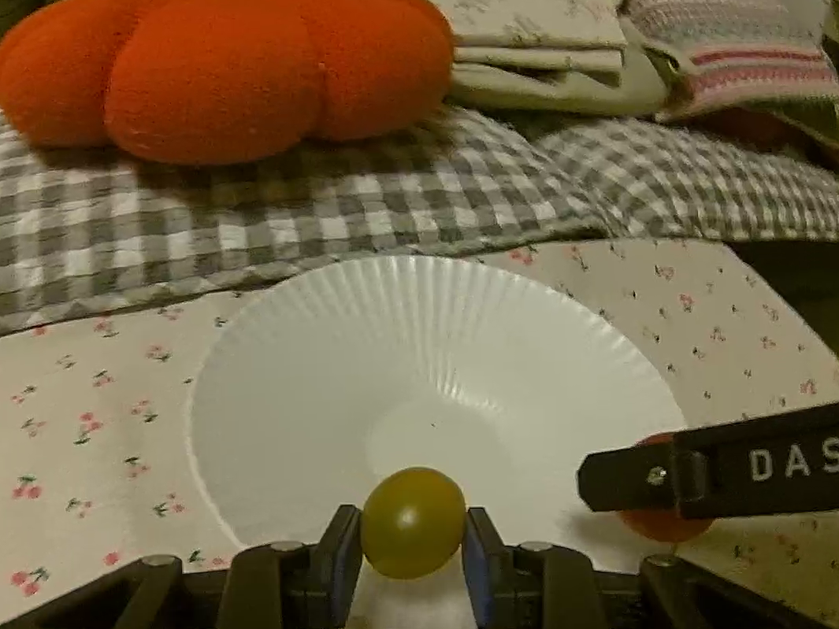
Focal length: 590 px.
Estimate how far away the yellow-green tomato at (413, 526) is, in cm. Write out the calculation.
Real size ~ 2.9 cm
Opposite edges: (413, 468), (413, 578)
Apparent size = 578 - 468 = 110 px
Depth = focal length * real size / apparent size = 590 * 2.9 / 110 = 15.6 cm
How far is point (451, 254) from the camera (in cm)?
36.9
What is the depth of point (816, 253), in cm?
60.3
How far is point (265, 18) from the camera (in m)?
0.294
